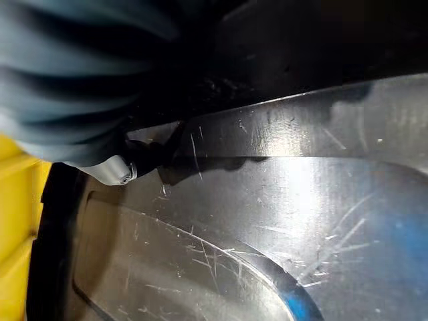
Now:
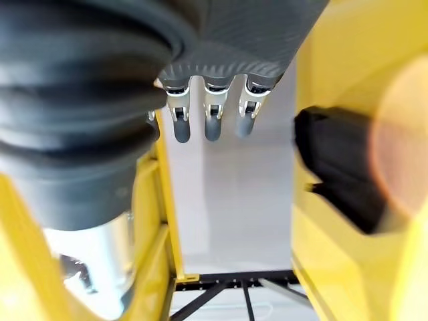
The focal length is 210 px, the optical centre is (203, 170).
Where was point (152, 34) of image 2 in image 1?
on the gripper
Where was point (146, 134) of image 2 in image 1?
on the gripper
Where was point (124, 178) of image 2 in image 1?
on the gripper
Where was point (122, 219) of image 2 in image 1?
on the gripper
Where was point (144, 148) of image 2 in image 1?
on the gripper
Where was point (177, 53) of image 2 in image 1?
on the gripper
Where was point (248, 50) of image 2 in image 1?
moved
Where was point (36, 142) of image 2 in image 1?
moved
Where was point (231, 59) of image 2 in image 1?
moved
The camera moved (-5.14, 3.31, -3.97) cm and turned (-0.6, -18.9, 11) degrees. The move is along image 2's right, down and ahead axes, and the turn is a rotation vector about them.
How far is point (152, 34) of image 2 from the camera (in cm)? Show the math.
Match in image 1: it moves with the camera, so can't triangulate
Depth by eye ≈ 6.2 cm
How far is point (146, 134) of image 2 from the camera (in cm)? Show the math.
Match in image 1: it moves with the camera, so can't triangulate
Depth by eye ≈ 8.7 cm
